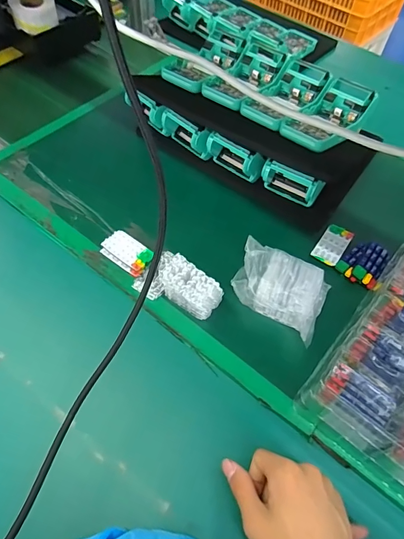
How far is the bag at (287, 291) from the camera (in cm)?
46.4
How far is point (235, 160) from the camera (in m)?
0.538
